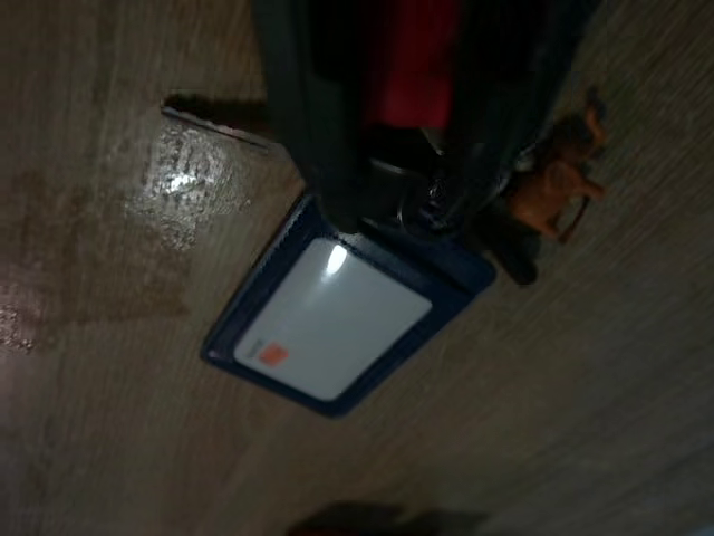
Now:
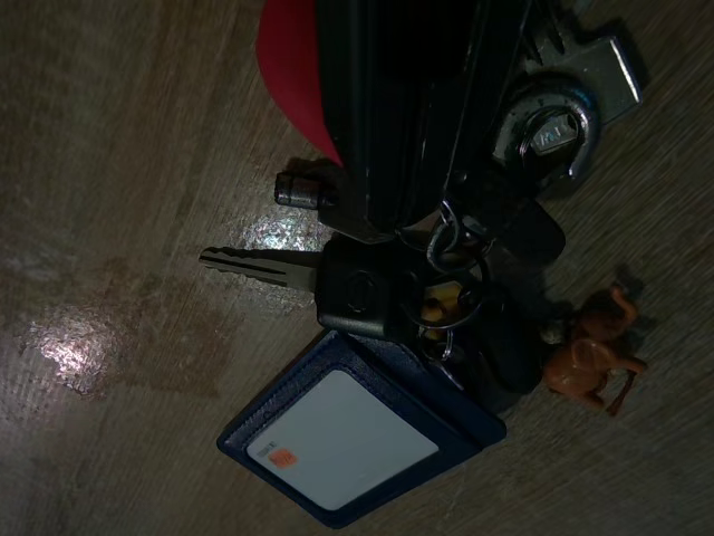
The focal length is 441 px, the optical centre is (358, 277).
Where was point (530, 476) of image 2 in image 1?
[506, 318]
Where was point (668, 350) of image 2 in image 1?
[625, 168]
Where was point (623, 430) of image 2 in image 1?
[585, 256]
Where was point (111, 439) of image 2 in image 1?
[75, 388]
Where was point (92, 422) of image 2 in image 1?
[47, 375]
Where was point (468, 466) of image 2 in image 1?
[450, 323]
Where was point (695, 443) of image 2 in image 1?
[644, 254]
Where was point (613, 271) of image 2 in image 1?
[582, 94]
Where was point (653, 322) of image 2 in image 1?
[612, 141]
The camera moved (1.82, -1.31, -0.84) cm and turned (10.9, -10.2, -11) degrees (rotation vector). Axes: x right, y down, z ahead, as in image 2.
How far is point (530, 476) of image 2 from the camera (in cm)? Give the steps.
In image 1: (506, 318)
Lens distortion: small
Without the rotation = (506, 318) rotated by (-10.9, 10.2, 11) degrees = (588, 452)
Parallax in x = 588 - 530 = 58 px
Pixels from centre = 588 - 358 = 230 px
Depth = (focal length · move right - pixels from centre · move ahead) / parallax = (441 · 1.82 - 230 · (-0.84)) / 58 = (802.62 - (-193.2)) / 58 = 995.82 / 58 = 17.2 cm
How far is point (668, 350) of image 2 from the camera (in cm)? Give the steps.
In image 1: (625, 168)
Lens distortion: small
Without the rotation = (625, 168) rotated by (-10.9, 10.2, 11) degrees = (750, 311)
Parallax in x = 750 - 668 = 82 px
Pixels from centre = 750 - 358 = 392 px
Depth = (focal length · move right - pixels from centre · move ahead) / parallax = (441 · 1.82 - 392 · (-0.84)) / 82 = (802.62 - (-329.28)) / 82 = 1131.9 / 82 = 13.8 cm
